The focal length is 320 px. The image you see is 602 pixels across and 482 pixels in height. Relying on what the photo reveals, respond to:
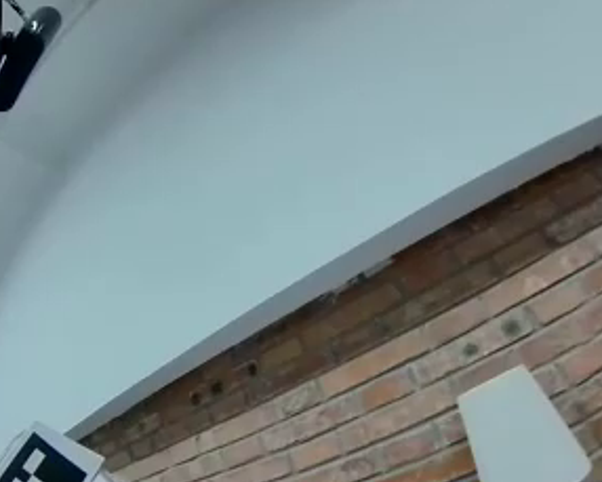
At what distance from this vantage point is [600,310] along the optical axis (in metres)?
0.43

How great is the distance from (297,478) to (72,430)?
0.76 m

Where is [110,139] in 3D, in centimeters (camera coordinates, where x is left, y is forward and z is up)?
(88.6, 143.8, 51.5)

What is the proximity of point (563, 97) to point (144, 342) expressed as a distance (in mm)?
1052

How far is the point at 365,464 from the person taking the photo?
48.9 centimetres

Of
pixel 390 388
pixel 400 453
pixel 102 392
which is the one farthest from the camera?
pixel 102 392

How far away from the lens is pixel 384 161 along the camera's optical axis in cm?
62.2

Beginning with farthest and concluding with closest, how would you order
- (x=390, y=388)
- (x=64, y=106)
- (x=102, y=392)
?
(x=64, y=106), (x=102, y=392), (x=390, y=388)

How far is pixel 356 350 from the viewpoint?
0.61 m

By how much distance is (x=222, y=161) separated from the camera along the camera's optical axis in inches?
34.48

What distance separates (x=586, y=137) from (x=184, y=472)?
118.5cm

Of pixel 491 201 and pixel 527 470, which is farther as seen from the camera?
pixel 491 201

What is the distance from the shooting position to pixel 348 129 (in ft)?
2.32

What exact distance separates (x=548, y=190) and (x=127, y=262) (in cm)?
108.6

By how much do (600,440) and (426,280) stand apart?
438 millimetres

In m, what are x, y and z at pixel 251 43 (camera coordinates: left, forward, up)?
(0.180, 1.161, 0.738)

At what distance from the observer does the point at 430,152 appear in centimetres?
58.5

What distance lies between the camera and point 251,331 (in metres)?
0.67

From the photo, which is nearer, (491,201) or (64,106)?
(491,201)

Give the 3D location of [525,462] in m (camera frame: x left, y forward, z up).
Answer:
(-0.287, 0.281, -0.258)

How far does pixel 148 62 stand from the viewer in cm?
160.0

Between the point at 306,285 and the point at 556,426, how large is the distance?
471 millimetres

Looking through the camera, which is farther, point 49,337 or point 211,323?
point 49,337
